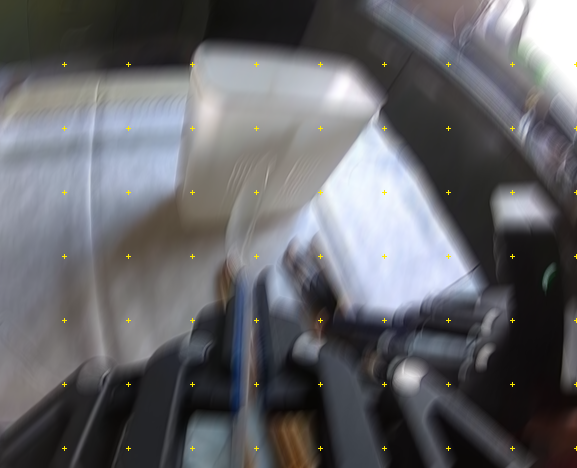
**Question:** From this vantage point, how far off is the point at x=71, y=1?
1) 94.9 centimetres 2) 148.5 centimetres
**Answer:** 1

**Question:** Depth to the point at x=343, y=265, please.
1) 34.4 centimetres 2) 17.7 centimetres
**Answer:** 1

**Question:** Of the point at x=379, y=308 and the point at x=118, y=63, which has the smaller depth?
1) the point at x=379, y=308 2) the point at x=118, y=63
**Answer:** 1

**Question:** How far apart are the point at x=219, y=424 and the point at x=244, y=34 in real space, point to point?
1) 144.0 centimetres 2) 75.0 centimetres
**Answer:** 1

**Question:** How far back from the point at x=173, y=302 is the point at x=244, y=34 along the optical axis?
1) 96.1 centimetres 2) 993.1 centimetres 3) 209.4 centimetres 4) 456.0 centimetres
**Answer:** 1

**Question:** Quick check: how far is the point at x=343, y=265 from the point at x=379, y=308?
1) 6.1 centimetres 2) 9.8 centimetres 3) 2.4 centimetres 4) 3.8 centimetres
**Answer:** 1

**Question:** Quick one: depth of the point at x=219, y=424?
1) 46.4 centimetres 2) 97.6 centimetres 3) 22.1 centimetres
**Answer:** 3

